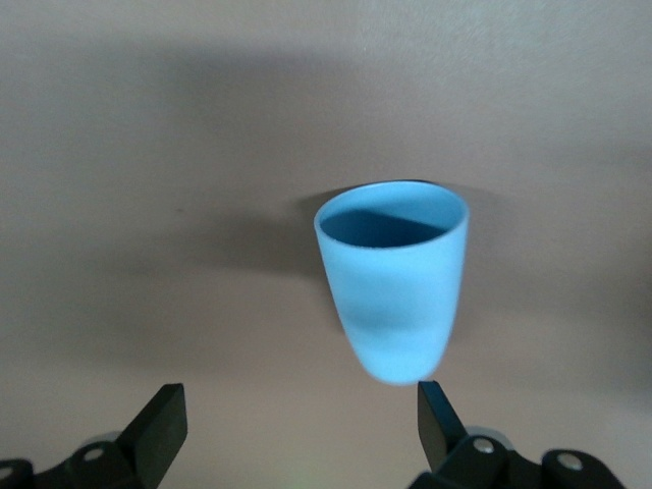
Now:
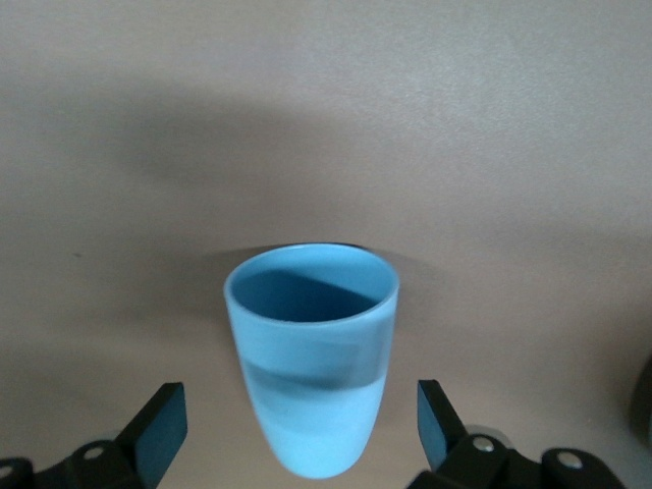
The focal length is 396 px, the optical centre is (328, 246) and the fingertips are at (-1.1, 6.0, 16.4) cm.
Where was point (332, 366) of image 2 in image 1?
[409, 286]
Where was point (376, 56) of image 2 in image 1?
out of view
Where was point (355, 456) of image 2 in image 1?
[433, 365]
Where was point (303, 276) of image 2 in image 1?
[380, 213]
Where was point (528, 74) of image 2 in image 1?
out of view
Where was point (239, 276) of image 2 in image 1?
[326, 215]
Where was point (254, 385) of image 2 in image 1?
[343, 308]
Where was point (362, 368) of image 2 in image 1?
[436, 289]
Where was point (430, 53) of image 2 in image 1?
out of view
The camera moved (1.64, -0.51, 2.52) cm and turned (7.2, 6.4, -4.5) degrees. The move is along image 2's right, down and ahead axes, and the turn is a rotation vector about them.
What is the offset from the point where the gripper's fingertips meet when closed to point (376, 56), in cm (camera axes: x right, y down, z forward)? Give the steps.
Same point in image 1: out of view, so can't triangulate
Depth by eye ≈ 18.4 cm
Right of the camera = (x − centre x) × depth / focal length = (376 − 328) × 18.4 / 396 = 2.2 cm
Down from the camera = (y − centre y) × depth / focal length = (56 − 246) × 18.4 / 396 = -8.8 cm
From the fingertips = (right, down, depth) − fingertips = (2.2, -8.8, 18.4) − (-1.1, 6.0, 16.4) = (3.3, -14.8, 2.0) cm
If I closed now, would that point be between the fingertips? no
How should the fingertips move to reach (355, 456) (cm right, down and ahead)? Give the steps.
Same point in image 1: (433, 365)
Lens distortion: small, but the parallax is too slight for a reliable depth
Depth by eye ≈ 21.0 cm
Right of the camera ≈ 1.4 cm
Down from the camera ≈ 11.3 cm
From the fingertips = (right, down, depth) − fingertips = (1.4, 11.3, 21.0) − (-1.1, 6.0, 16.4) = (2.5, 5.3, 4.6) cm
If I closed now, would that point be between the fingertips? no
